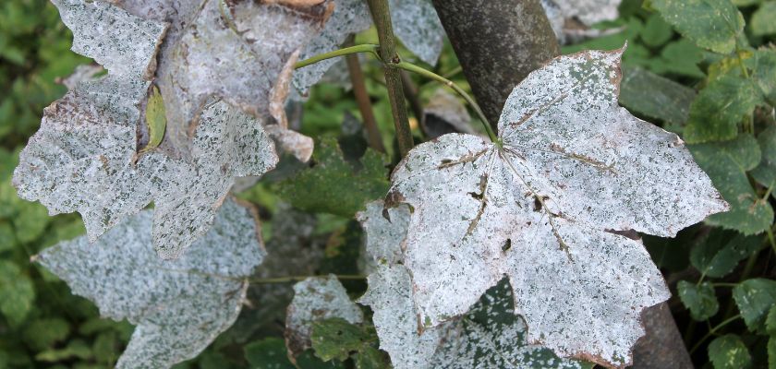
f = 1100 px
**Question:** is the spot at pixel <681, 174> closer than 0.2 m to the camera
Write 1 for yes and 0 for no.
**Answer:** 0

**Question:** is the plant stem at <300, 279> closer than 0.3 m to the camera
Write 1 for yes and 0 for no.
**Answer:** 0

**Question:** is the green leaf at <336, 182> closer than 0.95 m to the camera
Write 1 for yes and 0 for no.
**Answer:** 1

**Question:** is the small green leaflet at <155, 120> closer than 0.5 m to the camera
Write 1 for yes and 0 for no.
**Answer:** 1

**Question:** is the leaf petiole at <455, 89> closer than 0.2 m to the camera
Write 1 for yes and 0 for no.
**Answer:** 0

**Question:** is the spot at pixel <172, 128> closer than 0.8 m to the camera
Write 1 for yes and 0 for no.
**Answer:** 1

